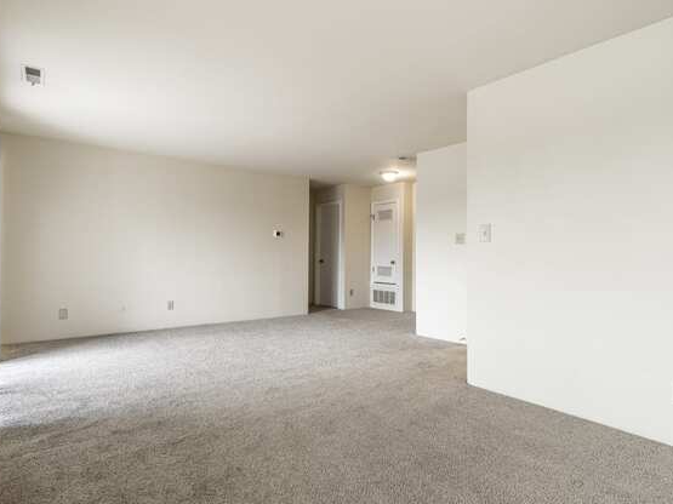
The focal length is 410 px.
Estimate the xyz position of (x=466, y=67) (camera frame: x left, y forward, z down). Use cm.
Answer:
(-101, 320, -144)

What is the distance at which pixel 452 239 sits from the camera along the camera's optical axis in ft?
18.4

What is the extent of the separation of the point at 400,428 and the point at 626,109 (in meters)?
2.56

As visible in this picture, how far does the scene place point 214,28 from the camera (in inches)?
106

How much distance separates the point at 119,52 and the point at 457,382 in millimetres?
3794

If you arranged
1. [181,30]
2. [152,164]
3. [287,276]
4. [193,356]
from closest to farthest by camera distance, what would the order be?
[181,30] < [193,356] < [152,164] < [287,276]

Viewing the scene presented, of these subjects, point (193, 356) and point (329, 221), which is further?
point (329, 221)

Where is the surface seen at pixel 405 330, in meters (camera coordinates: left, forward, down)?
(-1.03, 6.14, 1.17)

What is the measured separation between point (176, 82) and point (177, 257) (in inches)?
133

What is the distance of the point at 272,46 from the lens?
9.59ft

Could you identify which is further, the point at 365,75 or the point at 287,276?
the point at 287,276

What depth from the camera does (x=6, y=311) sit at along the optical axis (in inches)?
200

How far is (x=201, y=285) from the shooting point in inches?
260

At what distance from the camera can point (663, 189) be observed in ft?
8.24

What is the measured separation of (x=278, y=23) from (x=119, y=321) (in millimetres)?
4870

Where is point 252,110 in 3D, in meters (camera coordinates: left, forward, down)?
(0.86, 4.21, -1.45)

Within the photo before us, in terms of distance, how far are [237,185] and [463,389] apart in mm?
5027

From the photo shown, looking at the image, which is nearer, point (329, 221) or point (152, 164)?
point (152, 164)

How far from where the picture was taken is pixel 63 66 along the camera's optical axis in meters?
3.24

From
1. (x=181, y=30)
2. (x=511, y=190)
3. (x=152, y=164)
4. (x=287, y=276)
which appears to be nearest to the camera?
(x=181, y=30)

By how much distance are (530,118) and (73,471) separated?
3778mm

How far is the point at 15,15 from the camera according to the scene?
2.57 meters

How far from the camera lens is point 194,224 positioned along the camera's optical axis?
21.4ft
